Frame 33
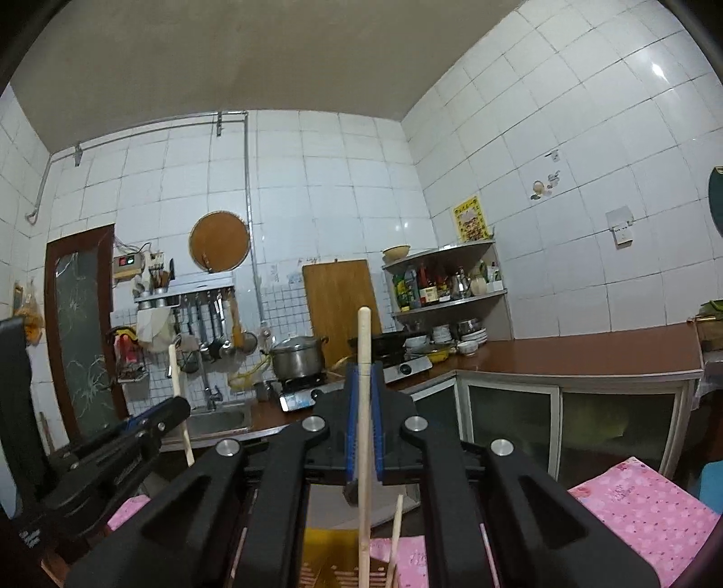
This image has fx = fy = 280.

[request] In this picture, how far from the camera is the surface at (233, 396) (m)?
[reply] 1.30
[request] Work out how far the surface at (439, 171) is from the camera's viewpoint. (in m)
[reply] 1.90
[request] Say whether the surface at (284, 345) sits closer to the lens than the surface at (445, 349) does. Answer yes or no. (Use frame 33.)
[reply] Yes.
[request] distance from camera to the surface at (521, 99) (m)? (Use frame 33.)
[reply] 1.11
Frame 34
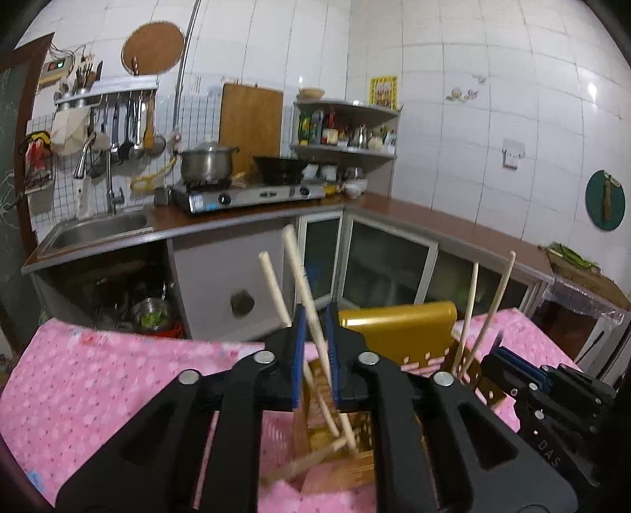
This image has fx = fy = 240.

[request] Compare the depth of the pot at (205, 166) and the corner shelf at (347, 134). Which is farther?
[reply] corner shelf
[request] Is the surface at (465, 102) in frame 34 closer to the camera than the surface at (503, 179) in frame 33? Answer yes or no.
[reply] Yes.
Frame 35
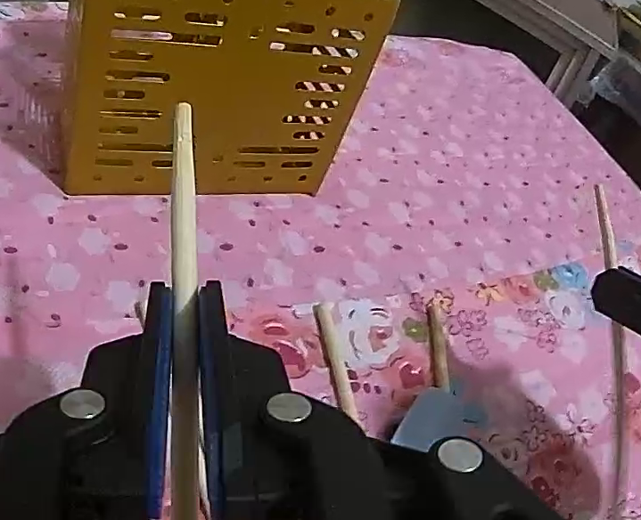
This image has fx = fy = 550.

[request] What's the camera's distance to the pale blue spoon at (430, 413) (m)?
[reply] 0.25
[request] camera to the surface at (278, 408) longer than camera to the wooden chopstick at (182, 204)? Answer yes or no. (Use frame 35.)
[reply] No.
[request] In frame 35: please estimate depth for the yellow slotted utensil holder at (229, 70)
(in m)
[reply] 0.24
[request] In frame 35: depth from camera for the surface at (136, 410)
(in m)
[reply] 0.08
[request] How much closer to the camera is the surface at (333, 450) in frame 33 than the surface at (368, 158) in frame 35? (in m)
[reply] 0.31
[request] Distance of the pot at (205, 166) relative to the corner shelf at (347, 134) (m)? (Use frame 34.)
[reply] 1.05
